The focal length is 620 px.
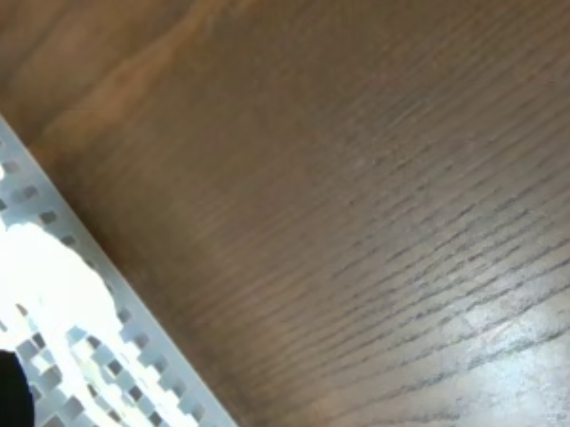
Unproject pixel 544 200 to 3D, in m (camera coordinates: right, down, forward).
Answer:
(0.089, -0.005, 0.208)

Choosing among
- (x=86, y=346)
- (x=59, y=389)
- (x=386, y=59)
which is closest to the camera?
(x=386, y=59)

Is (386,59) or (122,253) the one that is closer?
(386,59)

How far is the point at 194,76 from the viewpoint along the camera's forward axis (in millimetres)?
239

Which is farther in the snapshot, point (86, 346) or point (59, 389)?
point (86, 346)

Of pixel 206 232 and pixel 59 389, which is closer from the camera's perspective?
pixel 59 389

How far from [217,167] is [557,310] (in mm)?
139

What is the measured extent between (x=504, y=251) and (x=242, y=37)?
123 mm

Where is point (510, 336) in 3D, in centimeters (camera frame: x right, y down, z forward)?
(8.4, 4.6, 23.0)

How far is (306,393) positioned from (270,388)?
0.056 feet

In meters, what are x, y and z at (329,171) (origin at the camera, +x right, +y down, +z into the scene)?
(0.017, -0.016, 0.233)

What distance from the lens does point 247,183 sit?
9.73 inches

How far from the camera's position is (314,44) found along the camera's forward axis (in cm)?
21.7

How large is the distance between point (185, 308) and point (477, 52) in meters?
0.166

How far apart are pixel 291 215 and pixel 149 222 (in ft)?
0.221

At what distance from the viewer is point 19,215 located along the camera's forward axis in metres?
0.259

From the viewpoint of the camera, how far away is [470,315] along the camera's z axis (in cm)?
23.3

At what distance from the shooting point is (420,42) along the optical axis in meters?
0.203

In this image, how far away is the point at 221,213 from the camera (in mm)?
257

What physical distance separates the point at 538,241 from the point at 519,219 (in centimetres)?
1.1

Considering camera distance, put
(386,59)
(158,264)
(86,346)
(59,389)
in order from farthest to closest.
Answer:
(158,264), (86,346), (59,389), (386,59)

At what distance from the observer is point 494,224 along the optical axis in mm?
217

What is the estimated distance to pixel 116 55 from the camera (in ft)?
0.813
